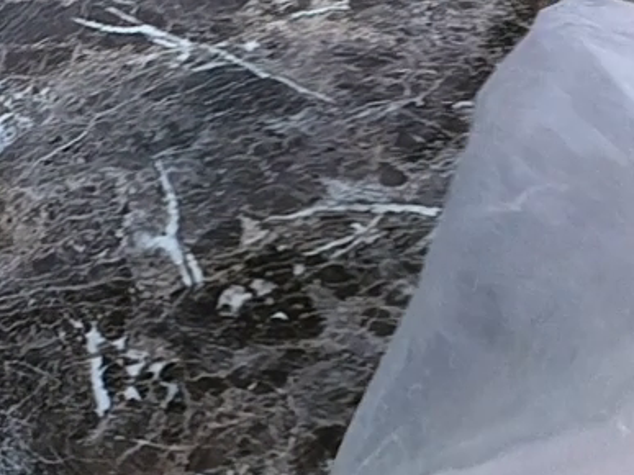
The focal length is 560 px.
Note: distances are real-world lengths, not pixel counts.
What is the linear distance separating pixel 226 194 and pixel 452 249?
121 mm

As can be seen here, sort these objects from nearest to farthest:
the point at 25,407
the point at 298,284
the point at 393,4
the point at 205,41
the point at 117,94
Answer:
the point at 25,407, the point at 298,284, the point at 117,94, the point at 205,41, the point at 393,4

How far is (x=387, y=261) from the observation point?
0.280 m

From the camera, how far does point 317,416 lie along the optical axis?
0.239 metres

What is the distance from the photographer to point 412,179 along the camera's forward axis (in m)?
0.306

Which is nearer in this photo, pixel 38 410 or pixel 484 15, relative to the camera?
pixel 38 410

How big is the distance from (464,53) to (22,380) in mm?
332

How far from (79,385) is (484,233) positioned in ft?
0.719

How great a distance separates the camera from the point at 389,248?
28.4cm

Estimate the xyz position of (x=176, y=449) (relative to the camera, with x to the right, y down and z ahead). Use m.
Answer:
(-0.059, 0.090, 0.221)

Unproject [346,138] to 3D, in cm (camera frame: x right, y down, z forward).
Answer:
(1.6, -5.5, 30.9)

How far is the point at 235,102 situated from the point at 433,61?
0.137 metres

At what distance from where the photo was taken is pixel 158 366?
0.235 m

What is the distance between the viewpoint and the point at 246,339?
248 mm

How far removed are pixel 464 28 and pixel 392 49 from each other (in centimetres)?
6.9

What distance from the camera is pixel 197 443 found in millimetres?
224

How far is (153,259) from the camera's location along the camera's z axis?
256mm

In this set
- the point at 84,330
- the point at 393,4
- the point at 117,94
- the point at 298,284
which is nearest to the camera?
the point at 84,330

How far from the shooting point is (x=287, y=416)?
0.237 meters

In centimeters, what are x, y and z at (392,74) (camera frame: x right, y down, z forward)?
(4.7, -10.1, 33.8)

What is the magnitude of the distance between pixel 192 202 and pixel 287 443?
0.123 metres

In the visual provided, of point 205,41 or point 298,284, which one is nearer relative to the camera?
point 298,284

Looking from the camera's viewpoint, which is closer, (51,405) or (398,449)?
(51,405)
